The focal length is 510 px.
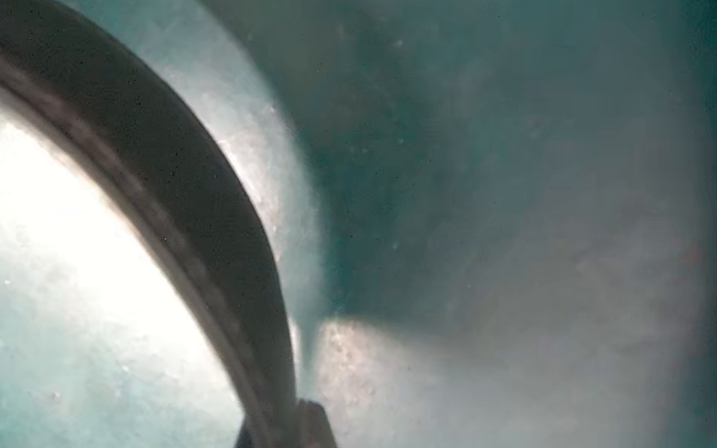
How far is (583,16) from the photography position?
0.102m

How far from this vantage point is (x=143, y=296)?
0.391 feet

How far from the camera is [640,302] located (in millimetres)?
123

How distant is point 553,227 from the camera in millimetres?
117

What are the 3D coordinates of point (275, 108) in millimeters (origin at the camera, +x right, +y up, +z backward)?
(-18, 23, -106)

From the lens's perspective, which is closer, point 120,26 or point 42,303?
point 120,26

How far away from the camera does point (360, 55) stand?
10.3 cm

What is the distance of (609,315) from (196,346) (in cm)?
9.3

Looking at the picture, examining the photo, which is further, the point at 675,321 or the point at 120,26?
the point at 675,321

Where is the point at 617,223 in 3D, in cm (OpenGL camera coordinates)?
(5.2, 0.1, -11.7)

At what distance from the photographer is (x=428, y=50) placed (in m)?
0.103

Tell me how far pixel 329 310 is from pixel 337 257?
13mm

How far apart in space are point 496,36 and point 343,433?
94 millimetres

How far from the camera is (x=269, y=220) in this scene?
115 mm

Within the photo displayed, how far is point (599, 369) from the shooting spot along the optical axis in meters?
0.129

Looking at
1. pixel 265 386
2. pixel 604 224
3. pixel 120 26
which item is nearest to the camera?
pixel 265 386

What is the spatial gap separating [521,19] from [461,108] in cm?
1.9

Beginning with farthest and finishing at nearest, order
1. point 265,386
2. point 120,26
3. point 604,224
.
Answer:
point 604,224
point 120,26
point 265,386

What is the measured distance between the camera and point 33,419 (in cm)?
13.0

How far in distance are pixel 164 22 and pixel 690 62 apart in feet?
0.337

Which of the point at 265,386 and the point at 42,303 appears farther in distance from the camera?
the point at 42,303

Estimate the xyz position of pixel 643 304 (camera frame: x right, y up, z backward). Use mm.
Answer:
(58, -15, -123)

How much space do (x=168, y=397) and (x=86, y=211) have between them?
5.0 cm
